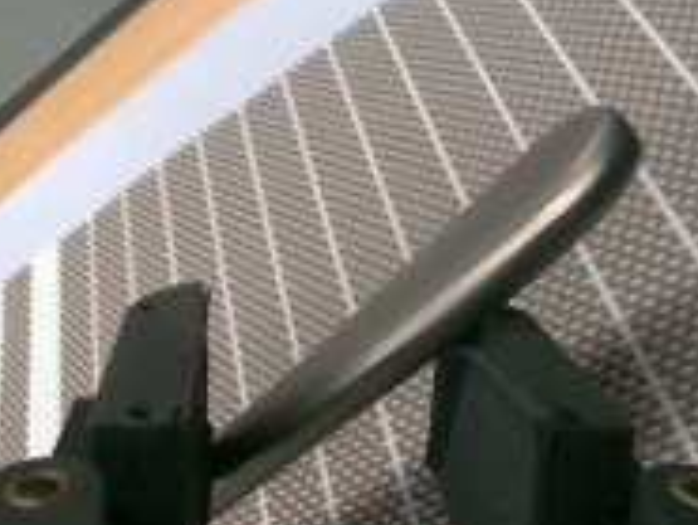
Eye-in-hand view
Which one is less deep in the scene, point x=533, y=16 or point x=43, y=58? Tell me briefly.
=> Point x=533, y=16 is closest.
I want to know how far point x=564, y=81 is from the camera. Tell me briefly.
=> It's about 14.8 centimetres away.
Point x=492, y=288 — depth? Tell me briefly.
=> Around 8.6 centimetres.
camera to point x=594, y=428 distance pls
Tell me briefly.
=> Roughly 7.1 centimetres from the viewpoint.
